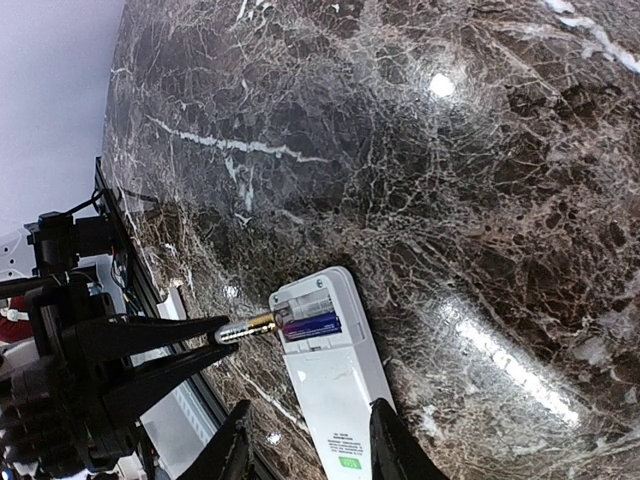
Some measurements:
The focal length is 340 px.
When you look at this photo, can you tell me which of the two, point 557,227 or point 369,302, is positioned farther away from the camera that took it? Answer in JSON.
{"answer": "point 369,302"}

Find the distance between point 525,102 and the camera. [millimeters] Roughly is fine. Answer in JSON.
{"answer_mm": 92}

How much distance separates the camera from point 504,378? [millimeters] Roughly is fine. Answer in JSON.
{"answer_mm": 110}

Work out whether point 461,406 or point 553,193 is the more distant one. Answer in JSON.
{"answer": "point 461,406"}

